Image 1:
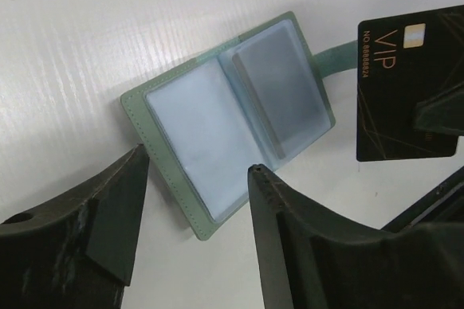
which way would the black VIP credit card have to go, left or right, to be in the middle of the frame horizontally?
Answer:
left
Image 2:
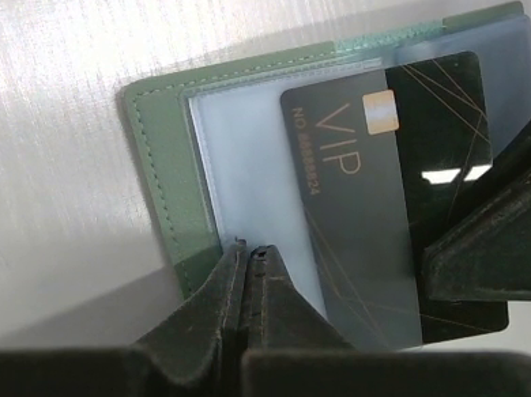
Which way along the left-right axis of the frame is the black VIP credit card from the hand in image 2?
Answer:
right
